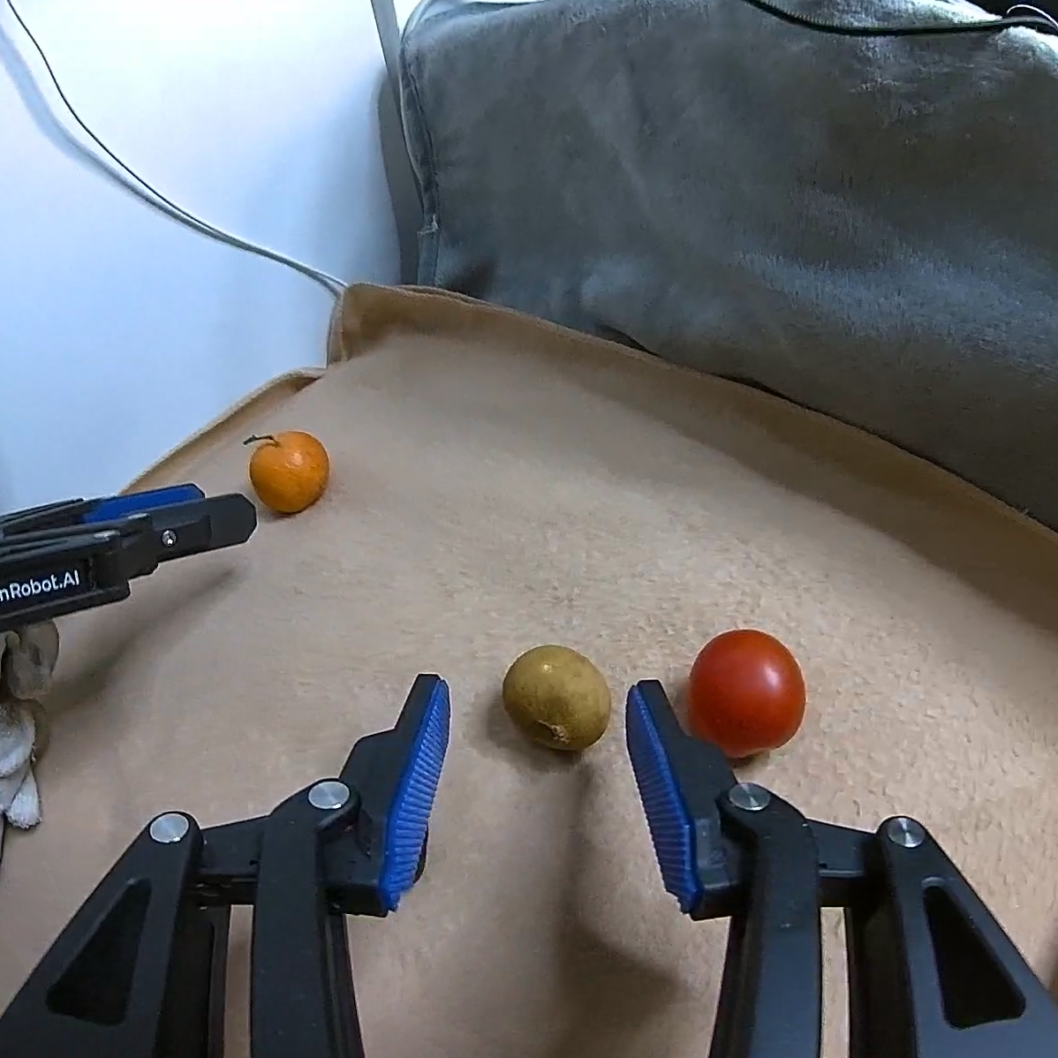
- Right or left: which direction should I push the orange seen at (289,469) to widen its gap from the photo's centre line?
= left
- If you covered the half of the photo that doesn't show the red tomato seen at (745,681), which half would stay visible, right or left?
= right
- Suppose the lens is sharp at the distance of the red tomato seen at (745,681). Is the orange seen at (289,469) blurry from being in front of the focus or behind the focus?
= behind the focus
- Cropping away the half of the image without the red tomato seen at (745,681), which half would be kept, right or left?
= right
- In a depth image where larger numbers mean farther from the camera, which would have the smaller value, the orange seen at (289,469) or the red tomato seen at (745,681)?
= the red tomato
- From the camera's view, the space between the small brown-green round fruit seen at (554,689) and the orange seen at (289,469) lies on which side of the orange seen at (289,469), left or right?
= right
